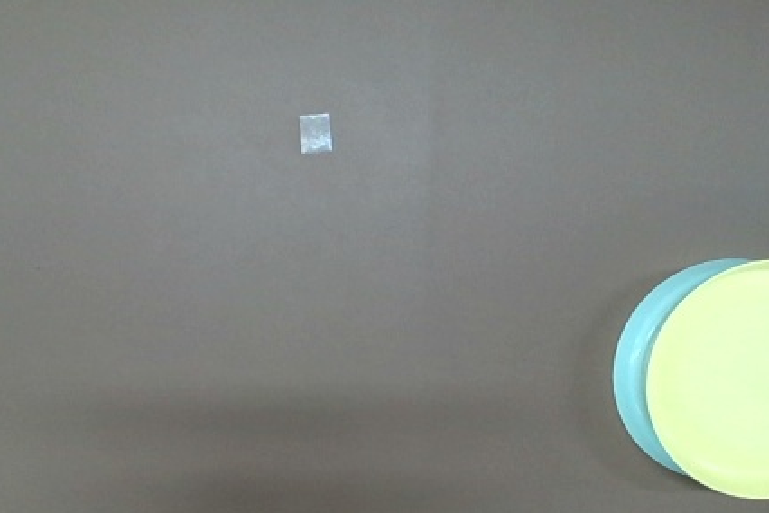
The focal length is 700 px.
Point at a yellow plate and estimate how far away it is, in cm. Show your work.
Pixel: (757, 358)
Edges: (754, 262), (754, 497)
Size in the image = 497 − 262 = 235 px
Physical size ≈ 18.0 cm
Distance from the camera = focal length × physical size / size in the image = 700 × 18.0 / 235 = 53.6 cm
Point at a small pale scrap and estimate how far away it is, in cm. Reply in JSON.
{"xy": [315, 127], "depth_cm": 54.9}
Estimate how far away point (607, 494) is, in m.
0.574
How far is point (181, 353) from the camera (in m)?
0.575
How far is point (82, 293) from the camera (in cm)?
57.3
